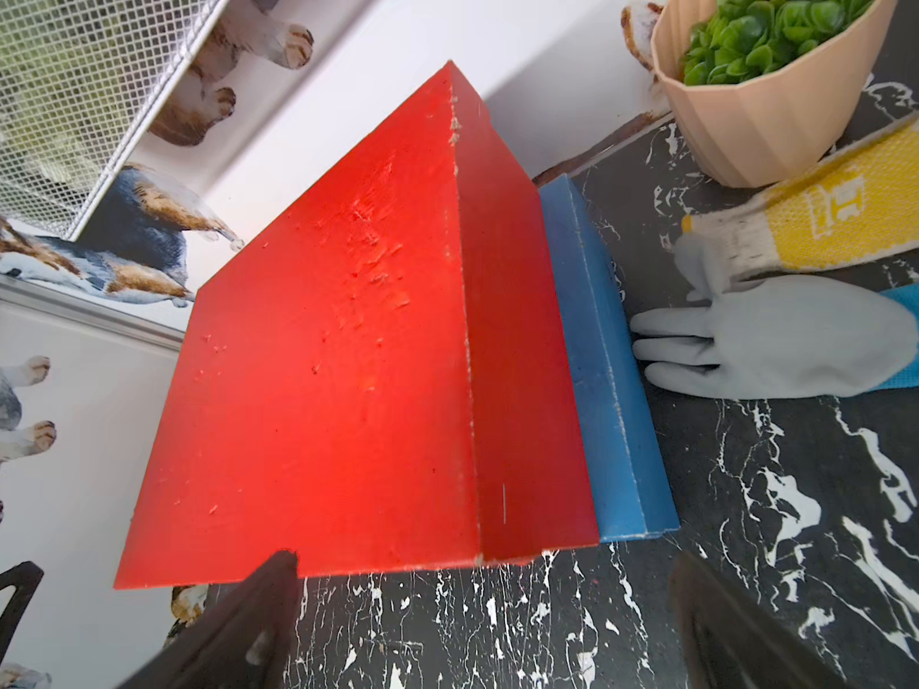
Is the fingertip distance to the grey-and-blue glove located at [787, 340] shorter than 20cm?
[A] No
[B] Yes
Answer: [A] No
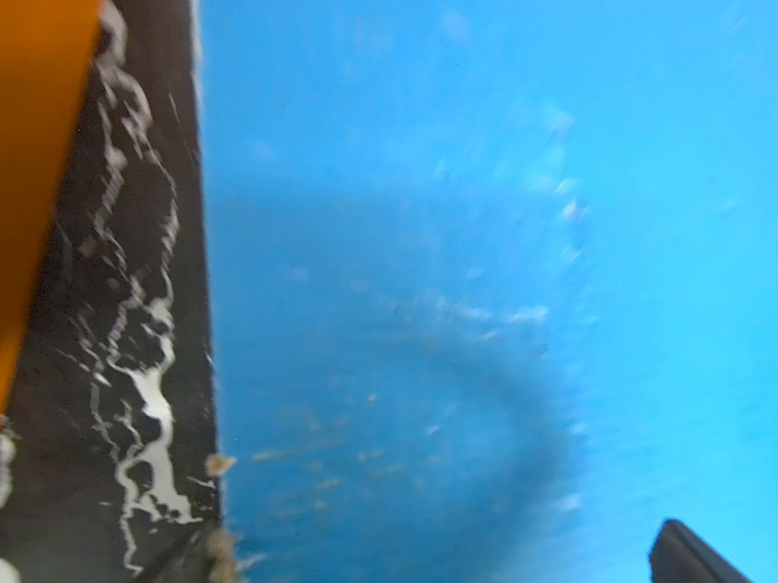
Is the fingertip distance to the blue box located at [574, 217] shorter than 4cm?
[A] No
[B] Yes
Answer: [A] No
